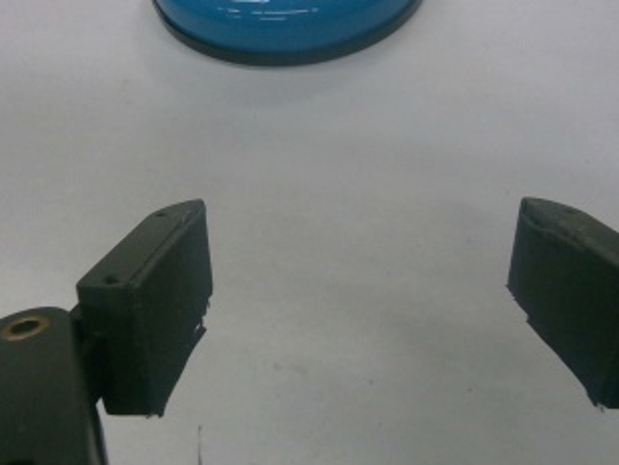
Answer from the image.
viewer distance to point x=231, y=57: 0.197 metres
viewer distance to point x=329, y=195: 0.158 metres
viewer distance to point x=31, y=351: 0.063 metres
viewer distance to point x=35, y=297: 0.148 metres
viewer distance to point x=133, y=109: 0.190 metres
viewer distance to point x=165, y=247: 0.079 metres
